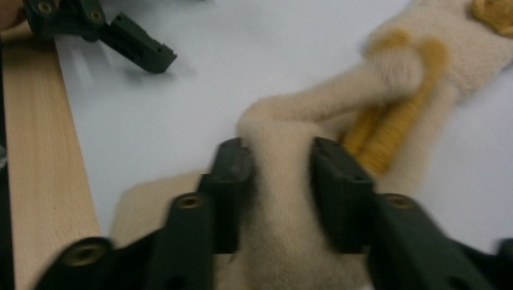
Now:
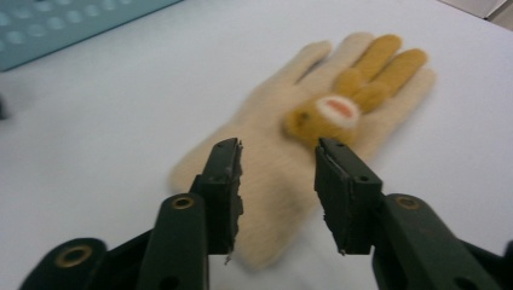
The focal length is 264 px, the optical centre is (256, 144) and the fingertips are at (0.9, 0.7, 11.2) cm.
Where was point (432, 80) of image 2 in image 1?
out of view
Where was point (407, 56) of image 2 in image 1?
out of view
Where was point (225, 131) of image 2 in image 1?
[405, 15]
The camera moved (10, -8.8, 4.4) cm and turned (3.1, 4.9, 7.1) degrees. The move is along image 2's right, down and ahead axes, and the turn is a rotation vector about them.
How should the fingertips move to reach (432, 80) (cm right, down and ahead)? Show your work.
Match in image 1: out of view, so can't triangulate
Depth ≈ 18.5 cm
Right of the camera ≈ 12.5 cm
Down from the camera ≈ -4.6 cm
Offset = (right, down, depth) - fingertips = (12.5, -4.6, 18.5) - (0.9, 0.7, 11.2) = (11.6, -5.3, 7.3) cm
Would the fingertips close on that exact spot? no
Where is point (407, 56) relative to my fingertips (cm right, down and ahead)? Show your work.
Match in image 1: out of view, so can't triangulate
Depth ≈ 19.4 cm
Right of the camera ≈ 11.2 cm
Down from the camera ≈ -6.6 cm
Offset = (right, down, depth) - fingertips = (11.2, -6.6, 19.4) - (0.9, 0.7, 11.2) = (10.3, -7.3, 8.2) cm
Would the fingertips close on that exact spot? no
